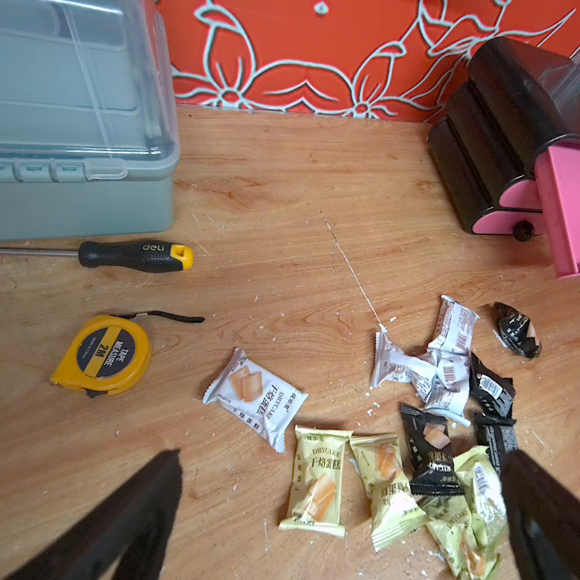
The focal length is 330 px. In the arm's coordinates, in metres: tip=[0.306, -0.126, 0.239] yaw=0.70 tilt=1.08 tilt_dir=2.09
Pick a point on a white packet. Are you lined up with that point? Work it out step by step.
White packet: at (263, 399)
Going straight down, the gripper lands at: (254, 493)
Error right in the image ≈ -0.003 m
Error up in the image ≈ 0.068 m
Image right, in the arm's axes = (cos(yaw), sin(yaw)) = (cos(0.70), sin(0.70)) = (0.765, 0.644)
Image up, in the arm's axes = (-sin(yaw), cos(yaw)) = (-0.644, 0.765)
Move = error right * image right + error up * image up = -0.003 * (0.765, 0.644) + 0.068 * (-0.644, 0.765) = (-0.046, 0.050) m
New position = tip + move = (0.306, -0.126) + (-0.046, 0.050) = (0.260, -0.076) m
Distance to move = sqrt((-0.046)^2 + 0.050^2) = 0.068 m
Lined up (within 0.02 m)? 0.068 >= 0.02, so no
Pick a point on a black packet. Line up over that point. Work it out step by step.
Black packet: at (434, 480)
Going straight down, the gripper lands at: (254, 493)
Error right in the image ≈ 0.159 m
Error up in the image ≈ 0.010 m
Image right, in the arm's axes = (cos(yaw), sin(yaw)) = (cos(0.70), sin(0.70)) = (0.765, 0.644)
Image up, in the arm's axes = (-sin(yaw), cos(yaw)) = (-0.644, 0.765)
Move = error right * image right + error up * image up = 0.159 * (0.765, 0.644) + 0.010 * (-0.644, 0.765) = (0.115, 0.110) m
New position = tip + move = (0.306, -0.126) + (0.115, 0.110) = (0.421, -0.016) m
Distance to move = sqrt(0.115^2 + 0.110^2) = 0.159 m
Lined up before moving (within 0.02 m)? 0.159 >= 0.02, so no
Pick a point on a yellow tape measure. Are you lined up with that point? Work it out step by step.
Yellow tape measure: at (105, 361)
Going straight down, the gripper lands at: (254, 493)
Error right in the image ≈ -0.136 m
Error up in the image ≈ 0.086 m
Image right, in the arm's axes = (cos(yaw), sin(yaw)) = (cos(0.70), sin(0.70)) = (0.765, 0.644)
Image up, in the arm's axes = (-sin(yaw), cos(yaw)) = (-0.644, 0.765)
Move = error right * image right + error up * image up = -0.136 * (0.765, 0.644) + 0.086 * (-0.644, 0.765) = (-0.159, -0.022) m
New position = tip + move = (0.306, -0.126) + (-0.159, -0.022) = (0.147, -0.148) m
Distance to move = sqrt((-0.159)^2 + (-0.022)^2) = 0.161 m
Lined up (within 0.02 m)? 0.161 >= 0.02, so no
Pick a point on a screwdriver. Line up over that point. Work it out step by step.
Screwdriver: at (156, 256)
Going straight down, the gripper lands at: (254, 493)
Error right in the image ≈ -0.122 m
Error up in the image ≈ 0.185 m
Image right, in the arm's axes = (cos(yaw), sin(yaw)) = (cos(0.70), sin(0.70)) = (0.765, 0.644)
Image up, in the arm's axes = (-sin(yaw), cos(yaw)) = (-0.644, 0.765)
Move = error right * image right + error up * image up = -0.122 * (0.765, 0.644) + 0.185 * (-0.644, 0.765) = (-0.212, 0.063) m
New position = tip + move = (0.306, -0.126) + (-0.212, 0.063) = (0.094, -0.063) m
Distance to move = sqrt((-0.212)^2 + 0.063^2) = 0.221 m
Lined up before moving (within 0.02 m)? 0.221 >= 0.02, so no
